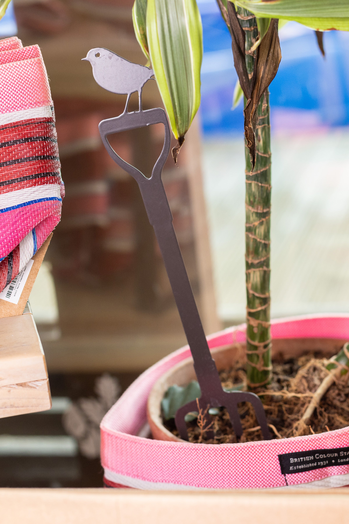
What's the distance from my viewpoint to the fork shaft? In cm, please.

48.1

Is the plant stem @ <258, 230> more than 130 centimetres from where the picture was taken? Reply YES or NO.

NO

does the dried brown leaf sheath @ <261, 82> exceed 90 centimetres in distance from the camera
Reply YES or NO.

NO

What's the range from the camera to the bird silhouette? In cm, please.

44.3

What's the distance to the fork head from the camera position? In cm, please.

51.6

